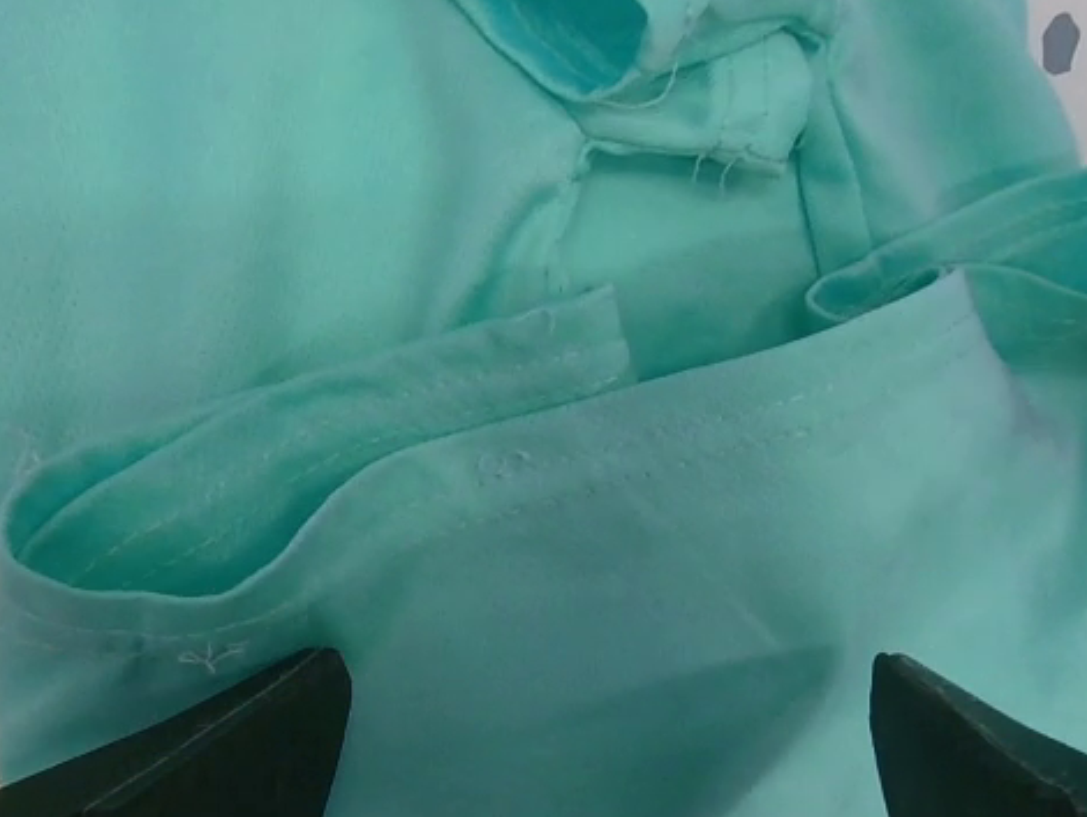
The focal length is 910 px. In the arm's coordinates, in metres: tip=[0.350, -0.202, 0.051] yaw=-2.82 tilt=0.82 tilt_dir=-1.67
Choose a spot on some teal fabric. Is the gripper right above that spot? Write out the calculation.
Teal fabric: at (618, 348)
Spot straight below the gripper: (588, 660)
Gap right in the image ≈ 0.006 m
Gap up in the image ≈ 0.054 m
Image right, in the arm's axes = (cos(yaw), sin(yaw)) = (cos(-2.82), sin(-2.82)) = (-0.949, -0.316)
Image up, in the arm's axes = (-sin(yaw), cos(yaw)) = (0.316, -0.949)
Move = gap right × image right + gap up × image up = 0.006 × (-0.949, -0.316) + 0.054 × (0.316, -0.949) = (0.011, -0.053) m
Goal = tip + move = (0.350, -0.202) + (0.011, -0.053) = (0.361, -0.255) m
Distance to move = √(0.011² + (-0.053)²) = 0.054 m
Lined up (within 0.02 m)? 0.054 ≥ 0.02, so no
